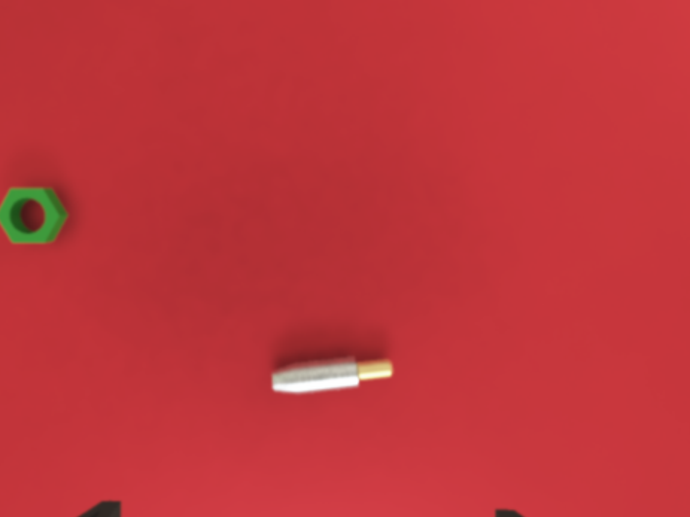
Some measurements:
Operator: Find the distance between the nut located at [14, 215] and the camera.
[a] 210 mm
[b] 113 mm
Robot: [a]
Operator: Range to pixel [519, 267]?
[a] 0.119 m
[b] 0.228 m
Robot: [b]
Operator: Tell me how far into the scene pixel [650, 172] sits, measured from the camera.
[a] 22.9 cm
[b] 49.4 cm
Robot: [a]
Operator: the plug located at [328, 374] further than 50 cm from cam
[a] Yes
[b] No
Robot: [b]
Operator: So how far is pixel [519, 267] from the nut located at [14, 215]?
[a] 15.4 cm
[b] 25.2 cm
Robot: [a]
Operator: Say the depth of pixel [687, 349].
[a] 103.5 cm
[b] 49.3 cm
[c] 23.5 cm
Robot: [c]
